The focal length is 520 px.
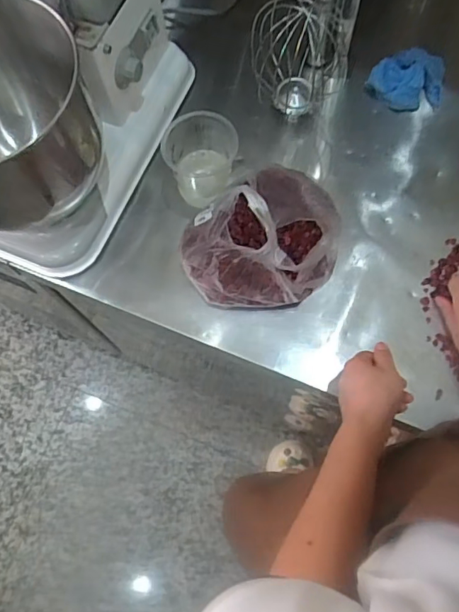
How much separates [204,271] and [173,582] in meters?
0.960

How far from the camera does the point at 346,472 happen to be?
424 millimetres

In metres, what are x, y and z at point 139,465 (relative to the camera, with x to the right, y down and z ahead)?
(-0.235, 0.419, 1.363)

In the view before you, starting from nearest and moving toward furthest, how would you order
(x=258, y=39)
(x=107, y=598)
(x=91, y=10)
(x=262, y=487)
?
(x=91, y=10)
(x=258, y=39)
(x=262, y=487)
(x=107, y=598)

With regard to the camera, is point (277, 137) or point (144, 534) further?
point (144, 534)

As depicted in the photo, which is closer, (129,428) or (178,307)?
(178,307)

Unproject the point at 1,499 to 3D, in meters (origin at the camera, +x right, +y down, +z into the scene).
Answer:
(-0.590, 0.502, 1.343)

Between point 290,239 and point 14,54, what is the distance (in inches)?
15.26

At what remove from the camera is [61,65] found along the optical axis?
61.4 cm

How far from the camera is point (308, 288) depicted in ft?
2.156

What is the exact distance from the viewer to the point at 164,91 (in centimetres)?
73.0

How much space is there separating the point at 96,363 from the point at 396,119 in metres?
1.023

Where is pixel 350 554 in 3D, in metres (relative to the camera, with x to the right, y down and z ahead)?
(0.084, 0.172, 0.361)

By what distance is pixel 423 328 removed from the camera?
0.659 m

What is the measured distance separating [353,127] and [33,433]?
3.688 feet

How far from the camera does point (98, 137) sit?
61.9 centimetres

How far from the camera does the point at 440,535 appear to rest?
273 mm

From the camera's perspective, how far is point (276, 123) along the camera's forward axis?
76.7 centimetres

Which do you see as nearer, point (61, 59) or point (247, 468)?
point (61, 59)

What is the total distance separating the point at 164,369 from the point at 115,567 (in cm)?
50.0

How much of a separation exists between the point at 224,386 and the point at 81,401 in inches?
15.57

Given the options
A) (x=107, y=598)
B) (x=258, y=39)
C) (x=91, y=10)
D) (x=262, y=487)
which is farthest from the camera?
(x=107, y=598)

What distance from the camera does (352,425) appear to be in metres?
0.476
